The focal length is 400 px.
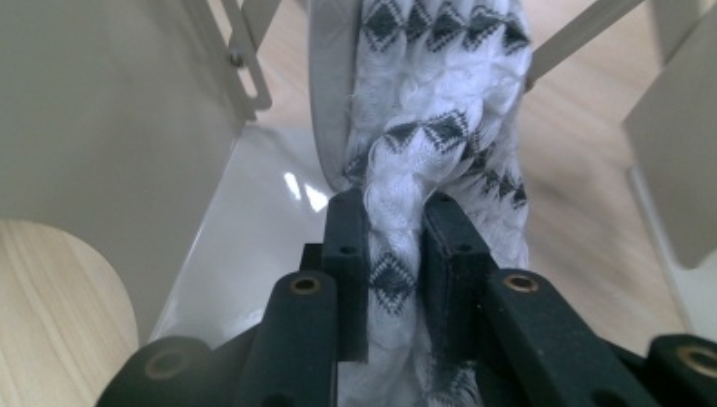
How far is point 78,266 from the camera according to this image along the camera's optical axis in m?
0.202

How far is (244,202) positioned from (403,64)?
143 mm

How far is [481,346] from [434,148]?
4.2cm

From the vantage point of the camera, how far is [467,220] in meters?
0.085

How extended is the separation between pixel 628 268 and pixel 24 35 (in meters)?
0.242

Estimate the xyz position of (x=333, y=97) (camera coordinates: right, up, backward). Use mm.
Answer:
(-7, 28, -102)

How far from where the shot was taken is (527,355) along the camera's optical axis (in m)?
0.057

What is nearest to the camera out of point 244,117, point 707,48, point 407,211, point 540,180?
point 407,211

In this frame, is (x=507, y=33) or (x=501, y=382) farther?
(x=507, y=33)

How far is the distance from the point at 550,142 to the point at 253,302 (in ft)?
0.584

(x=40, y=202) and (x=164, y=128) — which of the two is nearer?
(x=40, y=202)

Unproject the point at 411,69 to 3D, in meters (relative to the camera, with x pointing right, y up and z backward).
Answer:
(0.013, 0.032, -0.095)

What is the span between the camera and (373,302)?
83mm

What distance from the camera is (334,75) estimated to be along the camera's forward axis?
0.099 m

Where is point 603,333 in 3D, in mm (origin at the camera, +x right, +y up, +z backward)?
(103, -55, -167)

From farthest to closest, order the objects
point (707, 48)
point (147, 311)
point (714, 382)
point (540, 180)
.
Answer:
point (540, 180) → point (147, 311) → point (707, 48) → point (714, 382)

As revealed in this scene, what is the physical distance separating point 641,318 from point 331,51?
170 mm

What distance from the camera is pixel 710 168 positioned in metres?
0.142

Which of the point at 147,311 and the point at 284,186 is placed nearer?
the point at 147,311

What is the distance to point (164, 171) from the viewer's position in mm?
174

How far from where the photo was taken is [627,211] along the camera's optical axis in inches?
7.62

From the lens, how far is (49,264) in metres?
0.204

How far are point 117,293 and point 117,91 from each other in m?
0.104
